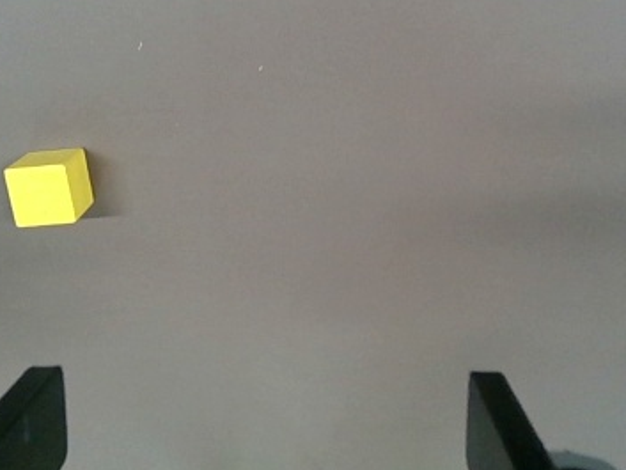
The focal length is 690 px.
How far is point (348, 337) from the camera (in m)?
0.625
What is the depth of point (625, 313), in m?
0.613
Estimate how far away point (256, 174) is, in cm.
58.5
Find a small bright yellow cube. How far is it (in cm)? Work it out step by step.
Position in the image: (48, 181)
Edge pixels: (9, 195), (89, 180)
Span in the image = √((89 - 9)² + (195 - 180)²) = 81 px
True span ≈ 6.2 cm
Distance from the camera = focal length · true span / span in the image = 690 · 6.2 / 81 = 52.8 cm
